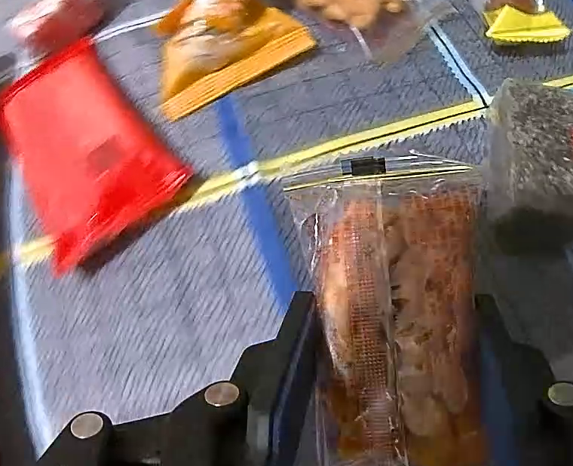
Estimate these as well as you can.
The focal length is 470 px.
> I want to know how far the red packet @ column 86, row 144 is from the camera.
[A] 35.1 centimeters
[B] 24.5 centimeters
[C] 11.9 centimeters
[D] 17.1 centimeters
D
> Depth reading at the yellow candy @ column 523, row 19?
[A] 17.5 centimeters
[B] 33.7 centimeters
A
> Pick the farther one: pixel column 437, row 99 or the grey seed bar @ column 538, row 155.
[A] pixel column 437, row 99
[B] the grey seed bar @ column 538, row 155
A
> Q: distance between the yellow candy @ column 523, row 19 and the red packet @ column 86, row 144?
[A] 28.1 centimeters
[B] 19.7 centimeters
B
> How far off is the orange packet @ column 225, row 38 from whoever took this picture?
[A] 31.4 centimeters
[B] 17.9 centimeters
B
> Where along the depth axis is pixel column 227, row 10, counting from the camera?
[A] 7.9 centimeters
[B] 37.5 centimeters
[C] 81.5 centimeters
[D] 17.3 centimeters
D
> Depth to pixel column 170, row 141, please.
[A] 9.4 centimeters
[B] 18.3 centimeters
B
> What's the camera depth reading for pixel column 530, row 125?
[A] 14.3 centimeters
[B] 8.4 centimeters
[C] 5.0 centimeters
A
